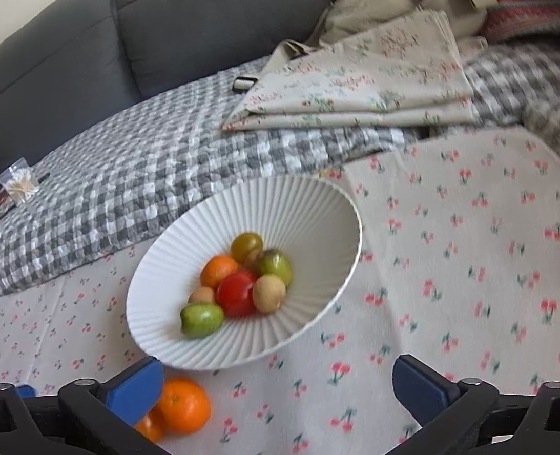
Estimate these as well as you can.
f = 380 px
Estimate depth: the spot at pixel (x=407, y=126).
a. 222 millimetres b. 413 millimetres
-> b.
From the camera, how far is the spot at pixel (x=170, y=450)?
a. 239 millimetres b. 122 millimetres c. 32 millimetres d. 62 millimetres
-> a.
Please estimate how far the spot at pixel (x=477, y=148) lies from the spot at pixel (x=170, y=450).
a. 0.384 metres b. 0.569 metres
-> a.
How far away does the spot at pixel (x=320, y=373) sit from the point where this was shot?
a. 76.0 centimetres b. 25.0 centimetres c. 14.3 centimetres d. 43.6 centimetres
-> b.
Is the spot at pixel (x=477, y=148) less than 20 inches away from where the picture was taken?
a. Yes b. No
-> a.
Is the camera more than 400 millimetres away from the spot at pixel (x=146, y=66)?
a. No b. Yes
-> b.
